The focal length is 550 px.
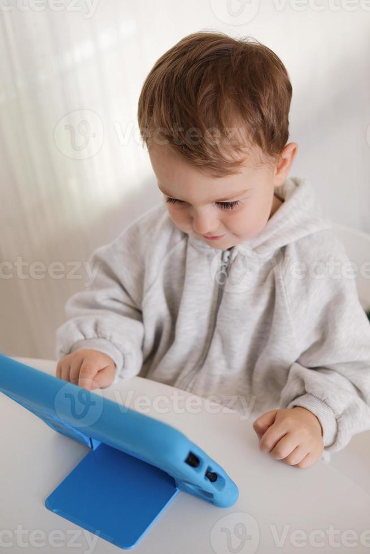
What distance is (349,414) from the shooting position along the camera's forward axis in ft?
2.32

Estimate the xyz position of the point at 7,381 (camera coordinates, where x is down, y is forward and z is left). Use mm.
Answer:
(94, 497, 160)

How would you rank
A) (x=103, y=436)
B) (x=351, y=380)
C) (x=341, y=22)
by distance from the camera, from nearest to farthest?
(x=103, y=436) < (x=351, y=380) < (x=341, y=22)

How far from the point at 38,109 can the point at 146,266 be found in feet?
1.85

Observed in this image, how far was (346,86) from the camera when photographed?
5.53 feet

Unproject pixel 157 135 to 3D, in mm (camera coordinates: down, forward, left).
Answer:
(-171, 669, 33)

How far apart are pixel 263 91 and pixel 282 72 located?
0.19ft

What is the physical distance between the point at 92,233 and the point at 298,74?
74cm

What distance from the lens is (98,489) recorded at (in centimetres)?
60

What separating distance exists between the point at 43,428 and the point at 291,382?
1.11ft

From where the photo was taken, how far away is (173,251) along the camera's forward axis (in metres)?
0.89

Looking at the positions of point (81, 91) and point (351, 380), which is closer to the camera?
point (351, 380)

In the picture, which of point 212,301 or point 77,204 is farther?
point 77,204

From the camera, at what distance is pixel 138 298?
92 centimetres

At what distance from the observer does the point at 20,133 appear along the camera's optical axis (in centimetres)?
123

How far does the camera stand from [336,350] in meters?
0.76

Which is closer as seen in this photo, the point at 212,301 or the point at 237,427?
the point at 237,427

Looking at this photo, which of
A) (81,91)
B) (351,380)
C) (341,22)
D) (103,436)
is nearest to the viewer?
(103,436)

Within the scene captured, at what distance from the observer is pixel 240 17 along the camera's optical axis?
4.54ft

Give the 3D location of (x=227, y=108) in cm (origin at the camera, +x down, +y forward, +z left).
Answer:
(-19, 63, -5)

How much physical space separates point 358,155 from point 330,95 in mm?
222

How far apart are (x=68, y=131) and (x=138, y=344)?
64 cm

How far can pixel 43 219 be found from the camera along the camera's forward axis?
4.45 ft
